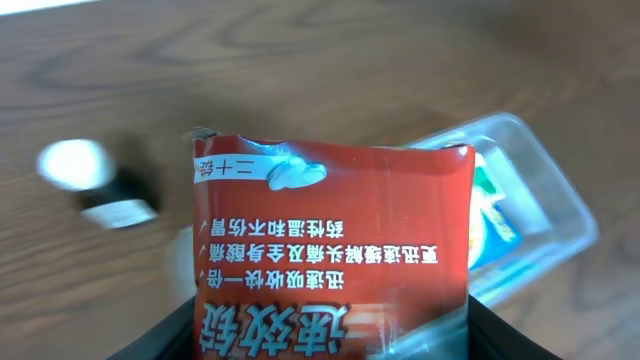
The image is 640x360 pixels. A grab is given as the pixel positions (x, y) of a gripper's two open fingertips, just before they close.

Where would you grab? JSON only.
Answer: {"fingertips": [[84, 222], [106, 139]]}

